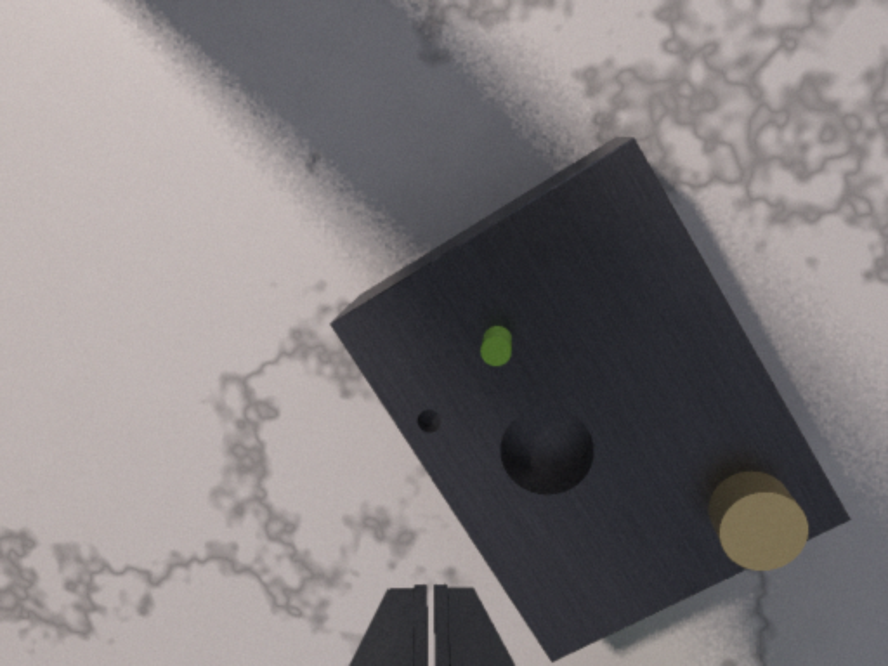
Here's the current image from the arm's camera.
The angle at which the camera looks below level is 75°.
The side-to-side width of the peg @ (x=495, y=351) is 8 mm.
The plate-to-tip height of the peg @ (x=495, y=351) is 12 mm.
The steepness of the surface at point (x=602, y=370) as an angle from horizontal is 0°.
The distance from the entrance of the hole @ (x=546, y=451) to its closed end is 15 mm.
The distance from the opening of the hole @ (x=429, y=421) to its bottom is 6 mm.
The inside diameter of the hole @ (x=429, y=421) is 7 mm.
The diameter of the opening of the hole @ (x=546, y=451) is 27 mm.
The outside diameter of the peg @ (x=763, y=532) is 23 mm.
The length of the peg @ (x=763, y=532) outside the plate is 14 mm.
